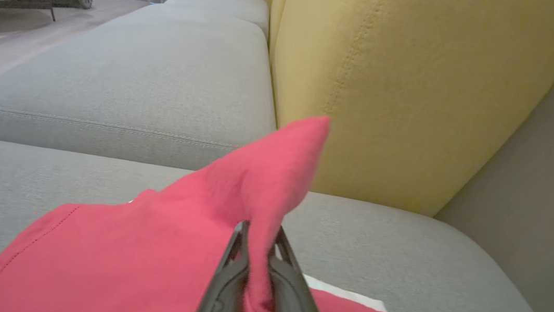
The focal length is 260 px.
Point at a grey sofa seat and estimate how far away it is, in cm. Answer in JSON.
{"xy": [148, 92], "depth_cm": 48.2}
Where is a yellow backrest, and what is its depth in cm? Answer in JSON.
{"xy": [428, 71], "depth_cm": 30.5}
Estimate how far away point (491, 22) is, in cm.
26.7
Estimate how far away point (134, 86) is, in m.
0.489
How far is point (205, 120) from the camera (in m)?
0.474
